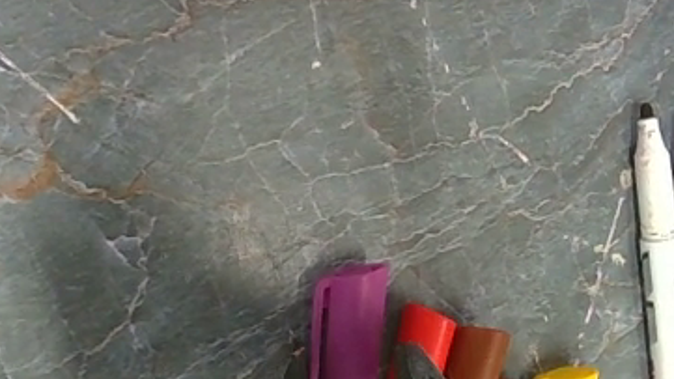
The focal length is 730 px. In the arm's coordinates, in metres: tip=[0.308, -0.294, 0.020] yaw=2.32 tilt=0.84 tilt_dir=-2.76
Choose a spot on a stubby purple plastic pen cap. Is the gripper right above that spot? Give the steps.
Stubby purple plastic pen cap: pixel (351, 295)
Where the gripper would land: (349, 359)
Offset right in the picture ≈ 0.000 m
Offset up in the picture ≈ 0.013 m
Picture right, in the arm's axes = (cos(yaw), sin(yaw)) = (cos(2.32), sin(2.32)) = (-0.681, 0.732)
Picture up, in the arm's axes = (-sin(yaw), cos(yaw)) = (-0.732, -0.681)
Move = offset right * picture right + offset up * picture up = 0.000 * (-0.681, 0.732) + 0.013 * (-0.732, -0.681) = (-0.010, -0.009) m
New position = tip + move = (0.308, -0.294) + (-0.010, -0.009) = (0.298, -0.303) m
Length of the move = sqrt((-0.010)^2 + (-0.009)^2) = 0.013 m
Lined up (within 0.02 m)? 0.013 < 0.02, so yes
